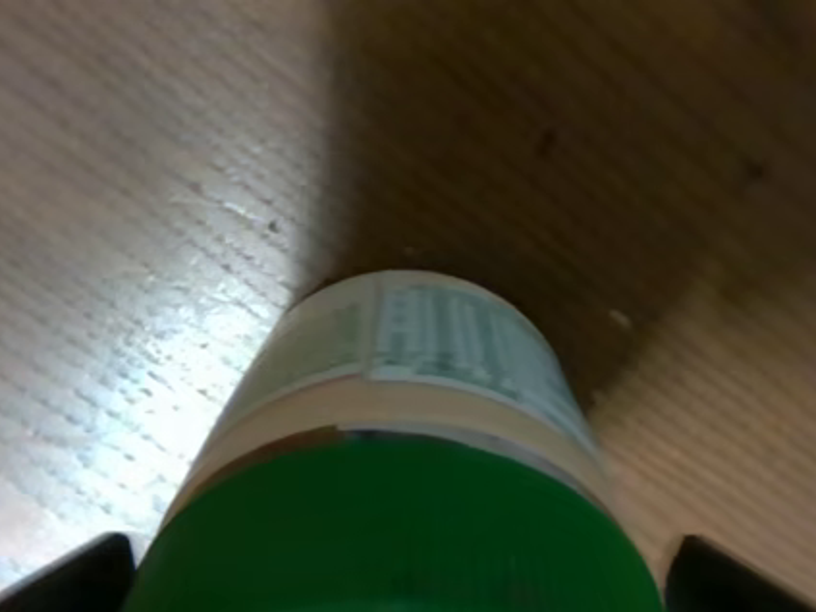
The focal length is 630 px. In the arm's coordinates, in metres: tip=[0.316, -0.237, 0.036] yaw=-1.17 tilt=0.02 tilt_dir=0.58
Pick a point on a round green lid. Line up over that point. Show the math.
Round green lid: at (388, 566)
Spot straight below the gripper: (393, 408)
Gap right in the image ≈ 0.000 m
Gap up in the image ≈ 0.028 m (measured parallel to the ground, though from here the point appears below the landing spot)
Image right, in the arm's axes = (cos(yaw), sin(yaw)) = (cos(-1.17), sin(-1.17)) = (0.390, -0.921)
Image up, in the arm's axes = (-sin(yaw), cos(yaw)) = (0.921, 0.390)
Move = gap right * image right + gap up * image up = 0.000 * (0.390, -0.921) + 0.028 * (0.921, 0.390) = (0.026, 0.011) m
Target = tip + move = (0.316, -0.237) + (0.026, 0.011) = (0.342, -0.226) m
Length of the move = sqrt(0.026^2 + 0.011^2) = 0.028 m
Lined up already (within 0.02 m)? 0.028 >= 0.02, so no
